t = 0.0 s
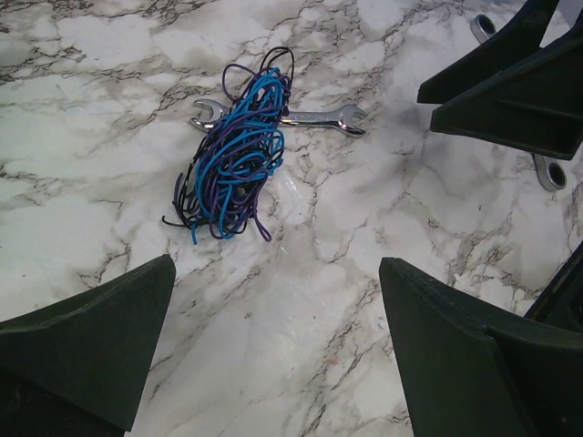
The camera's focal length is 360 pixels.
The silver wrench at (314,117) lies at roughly 29.1 centimetres from the camera.
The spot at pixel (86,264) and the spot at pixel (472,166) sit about 35.0 centimetres from each other.
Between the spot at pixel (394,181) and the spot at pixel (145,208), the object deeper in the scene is the spot at pixel (394,181).
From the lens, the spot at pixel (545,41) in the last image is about 50.4 centimetres away.
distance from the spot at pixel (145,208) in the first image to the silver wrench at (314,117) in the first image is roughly 15.1 centimetres
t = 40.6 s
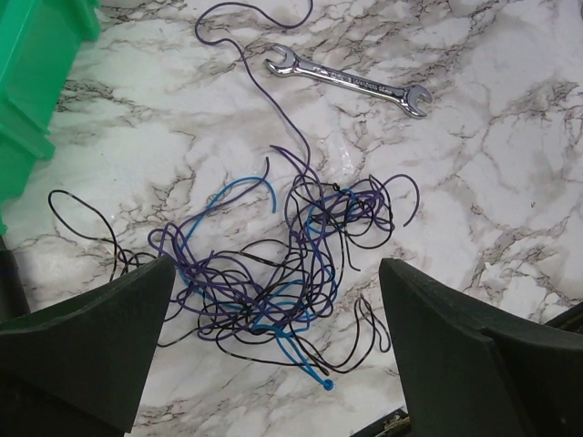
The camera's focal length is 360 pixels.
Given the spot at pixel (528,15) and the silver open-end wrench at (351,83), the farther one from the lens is the spot at pixel (528,15).
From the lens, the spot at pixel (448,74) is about 33.1 centimetres away.
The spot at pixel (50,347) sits 7.2 centimetres from the camera.
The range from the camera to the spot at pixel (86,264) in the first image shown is 20.0 centimetres.
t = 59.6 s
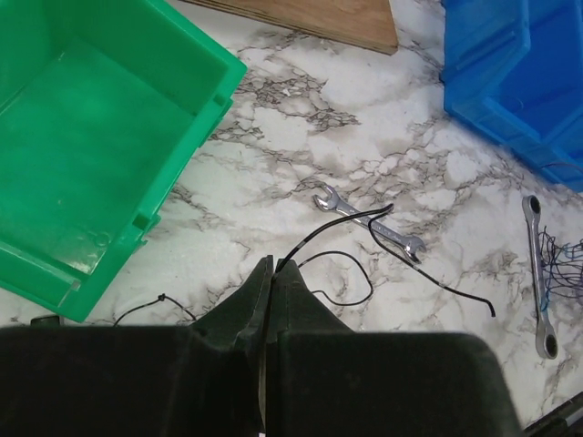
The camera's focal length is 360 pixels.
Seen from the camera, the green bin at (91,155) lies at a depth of 24.3 centimetres.
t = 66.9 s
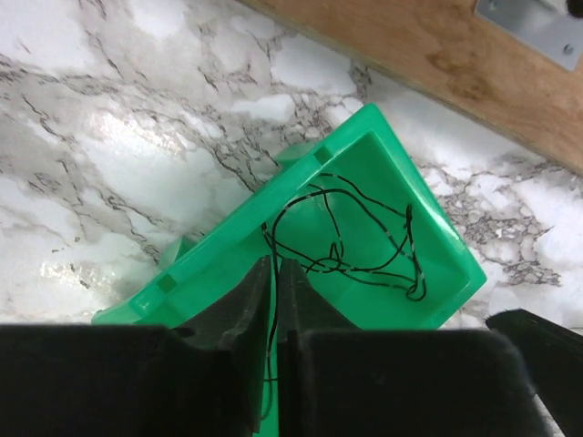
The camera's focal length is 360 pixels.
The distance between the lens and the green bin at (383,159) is 17.5 centimetres.
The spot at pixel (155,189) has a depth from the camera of 21.9 centimetres.
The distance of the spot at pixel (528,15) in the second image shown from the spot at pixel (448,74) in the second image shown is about 13.4 centimetres.
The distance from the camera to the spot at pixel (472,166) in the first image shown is 36.3 centimetres.
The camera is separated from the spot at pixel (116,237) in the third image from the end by 23.7 centimetres.
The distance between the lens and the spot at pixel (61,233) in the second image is 22.8 centimetres.
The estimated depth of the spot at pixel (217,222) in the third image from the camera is 28.4 centimetres.
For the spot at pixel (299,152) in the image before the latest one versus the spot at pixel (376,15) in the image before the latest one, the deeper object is the spot at pixel (376,15) in the image before the latest one.
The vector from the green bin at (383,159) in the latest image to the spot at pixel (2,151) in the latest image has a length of 20.6 centimetres.
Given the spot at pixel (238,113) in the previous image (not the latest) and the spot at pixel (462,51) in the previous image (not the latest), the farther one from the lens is the spot at pixel (462,51) in the previous image (not the latest).
